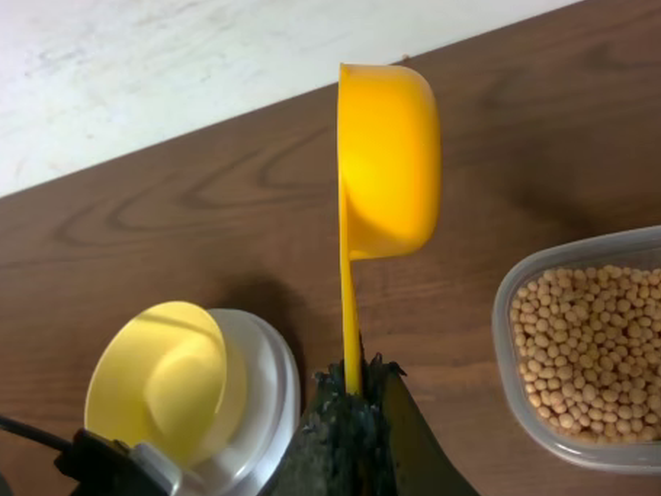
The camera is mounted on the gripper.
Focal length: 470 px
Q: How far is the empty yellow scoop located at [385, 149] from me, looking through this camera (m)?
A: 0.113 m
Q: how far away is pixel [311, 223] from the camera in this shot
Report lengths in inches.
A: 17.5 in
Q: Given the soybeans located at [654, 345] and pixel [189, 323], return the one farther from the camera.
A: Pixel [189, 323]
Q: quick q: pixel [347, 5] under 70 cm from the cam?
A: Yes
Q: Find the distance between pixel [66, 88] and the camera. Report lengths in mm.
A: 529 mm
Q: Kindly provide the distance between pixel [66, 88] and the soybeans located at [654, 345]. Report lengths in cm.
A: 59.4 cm
